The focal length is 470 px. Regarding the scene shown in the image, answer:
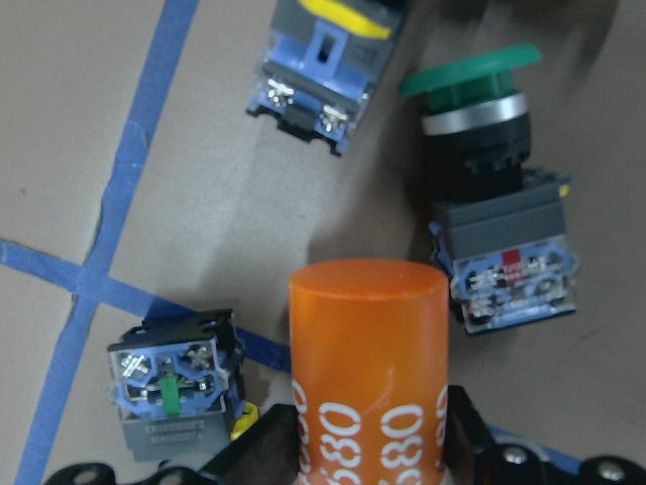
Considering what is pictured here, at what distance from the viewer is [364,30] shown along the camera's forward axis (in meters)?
0.102

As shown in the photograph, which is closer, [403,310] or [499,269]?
[403,310]

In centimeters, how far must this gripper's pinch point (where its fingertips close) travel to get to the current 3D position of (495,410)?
5.3

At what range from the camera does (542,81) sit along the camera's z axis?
5.95 inches

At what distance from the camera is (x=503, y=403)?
174 millimetres

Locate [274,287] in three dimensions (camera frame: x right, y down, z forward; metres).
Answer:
(-0.019, 0.016, 0.167)

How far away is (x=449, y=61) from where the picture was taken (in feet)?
0.494

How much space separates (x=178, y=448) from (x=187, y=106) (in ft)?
0.359

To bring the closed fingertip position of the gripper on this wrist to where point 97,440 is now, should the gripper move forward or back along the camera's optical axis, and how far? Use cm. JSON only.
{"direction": "forward", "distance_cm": 2.0}

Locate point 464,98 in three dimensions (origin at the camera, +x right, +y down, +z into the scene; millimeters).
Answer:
(37, -38, 125)

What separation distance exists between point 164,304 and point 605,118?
0.164 meters

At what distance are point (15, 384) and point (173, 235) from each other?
87 millimetres

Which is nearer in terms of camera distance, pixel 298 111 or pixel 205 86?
pixel 298 111

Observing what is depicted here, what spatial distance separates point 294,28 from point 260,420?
10.2 cm

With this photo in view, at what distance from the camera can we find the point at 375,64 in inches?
4.34

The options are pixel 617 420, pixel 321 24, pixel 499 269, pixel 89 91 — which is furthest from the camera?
pixel 617 420

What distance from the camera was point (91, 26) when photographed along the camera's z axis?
5.91 inches

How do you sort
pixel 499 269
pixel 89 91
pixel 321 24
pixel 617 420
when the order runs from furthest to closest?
1. pixel 617 420
2. pixel 89 91
3. pixel 499 269
4. pixel 321 24

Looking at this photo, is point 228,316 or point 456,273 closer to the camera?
point 456,273

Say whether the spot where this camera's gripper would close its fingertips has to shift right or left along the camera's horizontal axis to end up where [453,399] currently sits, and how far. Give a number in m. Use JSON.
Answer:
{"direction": "right", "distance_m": 0.026}

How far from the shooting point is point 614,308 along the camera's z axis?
0.166 m

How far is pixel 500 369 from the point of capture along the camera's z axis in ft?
0.562

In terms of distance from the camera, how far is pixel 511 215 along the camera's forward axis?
12.9 cm

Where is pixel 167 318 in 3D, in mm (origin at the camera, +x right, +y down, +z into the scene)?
(-57, 28, 167)

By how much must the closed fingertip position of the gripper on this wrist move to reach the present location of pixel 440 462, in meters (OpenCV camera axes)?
(0.019, 0.001, -0.034)

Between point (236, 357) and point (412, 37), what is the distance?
119 mm

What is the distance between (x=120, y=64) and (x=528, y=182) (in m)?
0.133
